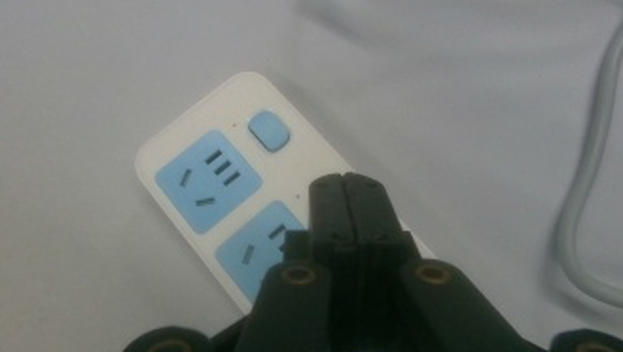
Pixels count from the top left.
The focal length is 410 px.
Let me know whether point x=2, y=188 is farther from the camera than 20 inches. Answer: no
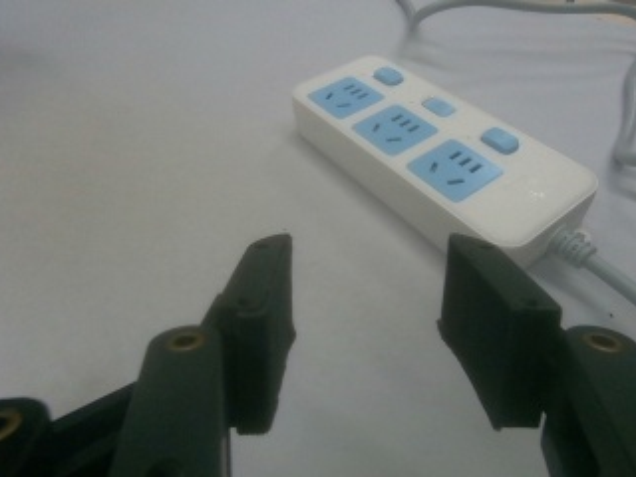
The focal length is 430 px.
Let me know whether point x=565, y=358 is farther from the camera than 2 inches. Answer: yes
